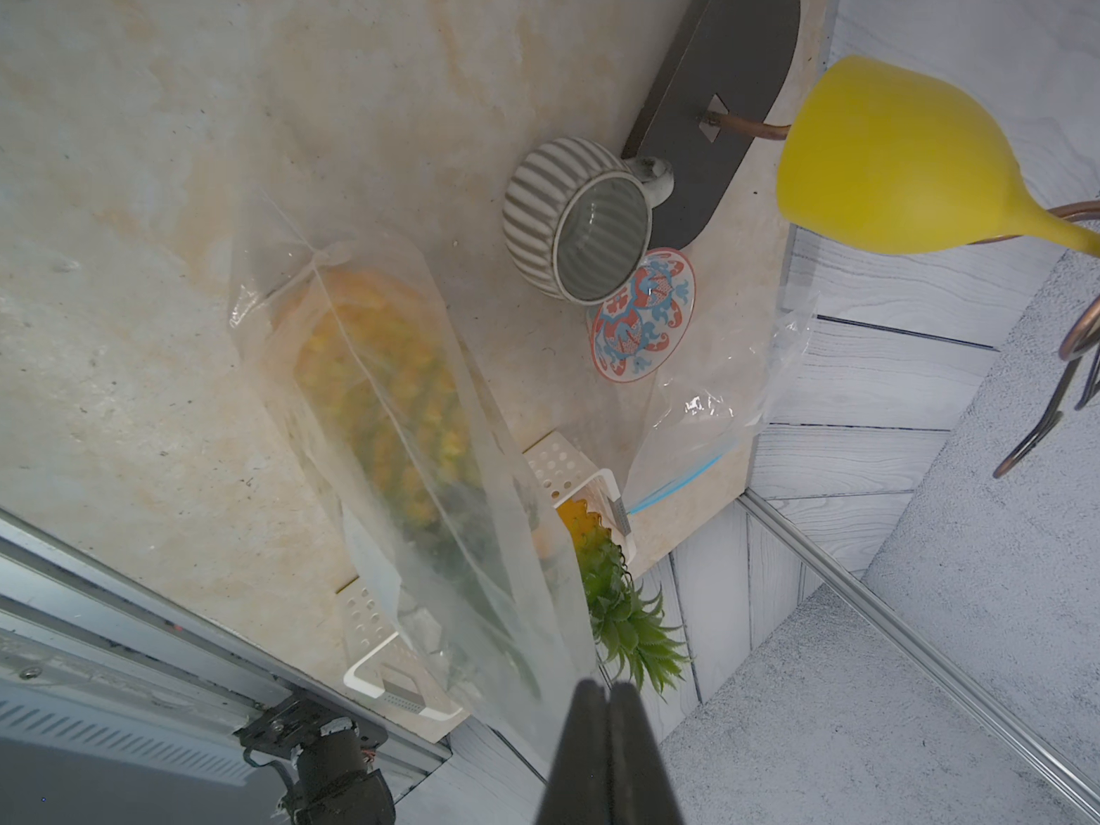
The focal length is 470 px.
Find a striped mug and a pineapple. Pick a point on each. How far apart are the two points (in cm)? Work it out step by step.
Striped mug: pixel (583, 196), depth: about 32.4 cm
Pineapple: pixel (629, 627), depth: about 47.5 cm
Gap in the image plane: about 33.8 cm
Depth gap = 47.5 - 32.4 = 15.1 cm
Total distance = sqrt(gap in the image plane^2 + depth gap^2) = sqrt(33.8^2 + 15.1^2) = 37.0 cm
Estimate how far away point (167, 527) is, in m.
0.331
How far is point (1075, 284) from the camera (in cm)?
41.8
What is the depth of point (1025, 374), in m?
0.488
